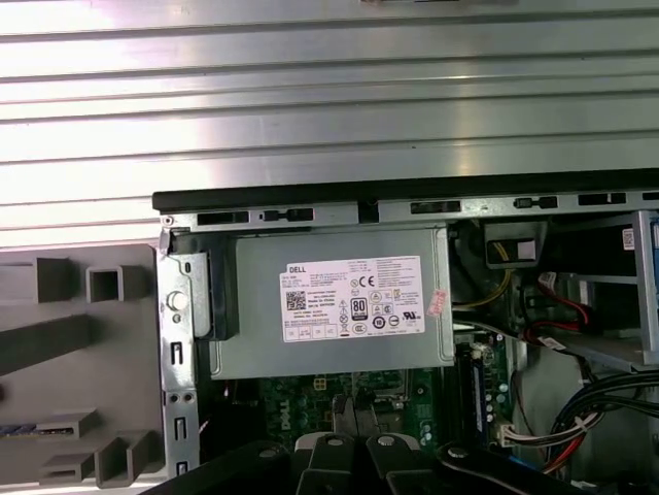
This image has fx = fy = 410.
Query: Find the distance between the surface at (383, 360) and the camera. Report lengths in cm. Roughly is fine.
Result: The depth is 22 cm.
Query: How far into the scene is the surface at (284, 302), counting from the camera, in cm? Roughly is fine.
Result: 22 cm, roughly.
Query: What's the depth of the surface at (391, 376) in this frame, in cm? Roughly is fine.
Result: 36 cm from the camera.
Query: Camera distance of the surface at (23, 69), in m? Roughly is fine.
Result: Approximately 0.38 m.
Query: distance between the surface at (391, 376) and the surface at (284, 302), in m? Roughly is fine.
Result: Somewhere around 0.18 m.
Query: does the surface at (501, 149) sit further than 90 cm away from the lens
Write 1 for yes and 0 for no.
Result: 0
